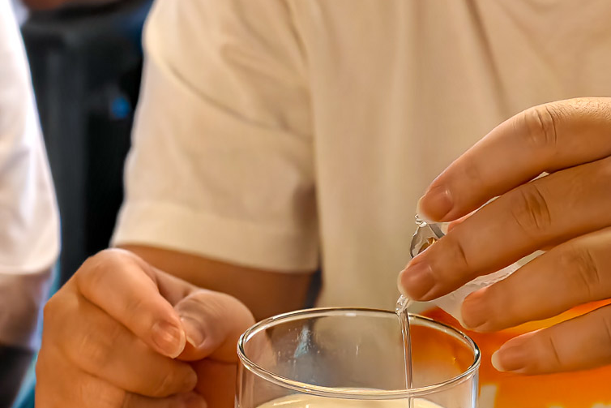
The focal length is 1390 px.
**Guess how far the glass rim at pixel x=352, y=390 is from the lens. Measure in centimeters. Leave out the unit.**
48.6

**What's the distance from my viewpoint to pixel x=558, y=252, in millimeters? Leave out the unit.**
484

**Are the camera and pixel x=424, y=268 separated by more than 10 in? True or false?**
True

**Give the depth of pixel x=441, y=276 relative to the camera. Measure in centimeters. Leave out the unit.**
47.8

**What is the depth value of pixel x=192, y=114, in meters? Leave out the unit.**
0.717

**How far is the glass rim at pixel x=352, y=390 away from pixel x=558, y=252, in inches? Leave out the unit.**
3.4

